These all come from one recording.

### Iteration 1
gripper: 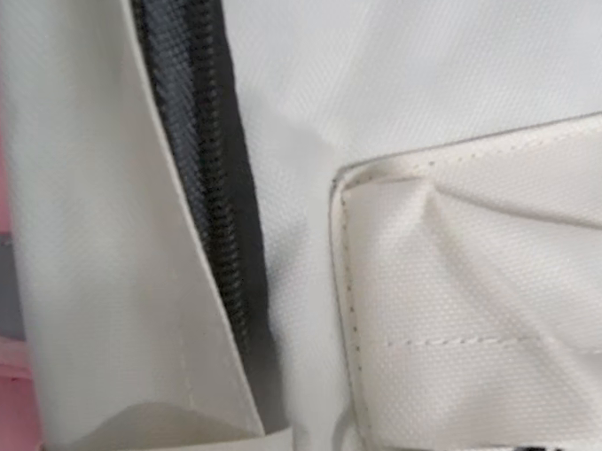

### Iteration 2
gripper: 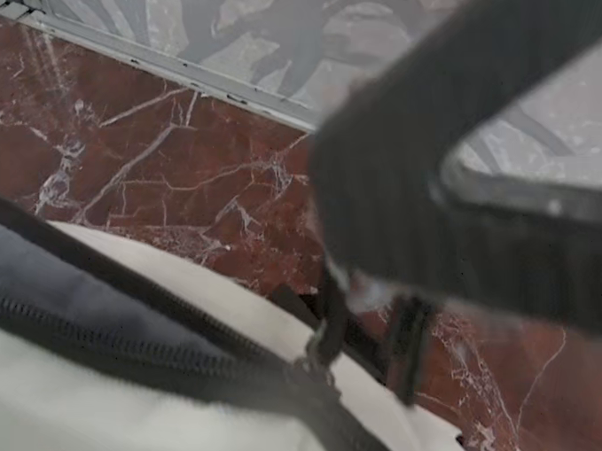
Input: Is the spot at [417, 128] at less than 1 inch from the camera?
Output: no
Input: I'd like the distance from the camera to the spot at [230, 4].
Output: 23.3 inches
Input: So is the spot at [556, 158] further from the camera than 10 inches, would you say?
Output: yes
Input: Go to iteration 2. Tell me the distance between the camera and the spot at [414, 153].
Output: 2.5 inches
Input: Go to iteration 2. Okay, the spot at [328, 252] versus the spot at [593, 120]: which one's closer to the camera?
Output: the spot at [328, 252]
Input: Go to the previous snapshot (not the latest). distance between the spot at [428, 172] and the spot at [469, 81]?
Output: 0.7 inches
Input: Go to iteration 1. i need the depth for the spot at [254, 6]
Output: 4.3 inches
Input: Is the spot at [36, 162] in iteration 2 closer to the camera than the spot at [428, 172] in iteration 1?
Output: no
